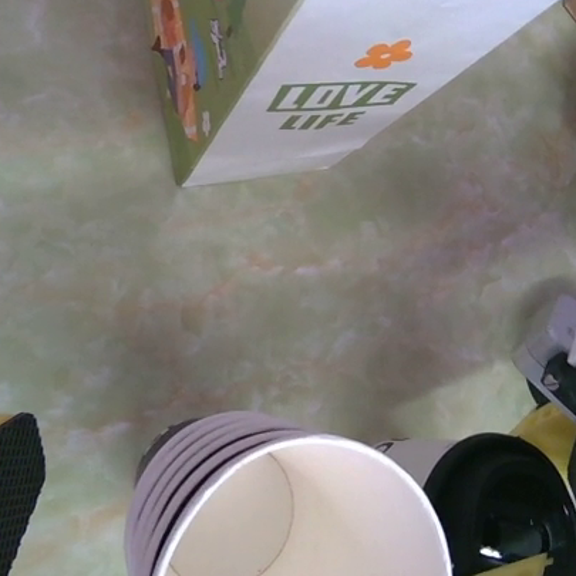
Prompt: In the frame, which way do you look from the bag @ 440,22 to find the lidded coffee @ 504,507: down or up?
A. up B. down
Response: B. down

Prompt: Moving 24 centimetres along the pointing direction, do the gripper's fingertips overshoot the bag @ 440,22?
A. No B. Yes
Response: B. Yes

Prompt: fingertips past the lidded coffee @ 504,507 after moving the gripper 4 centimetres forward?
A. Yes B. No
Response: B. No

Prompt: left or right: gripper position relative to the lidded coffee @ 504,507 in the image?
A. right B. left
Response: B. left

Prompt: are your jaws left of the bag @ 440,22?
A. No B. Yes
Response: B. Yes

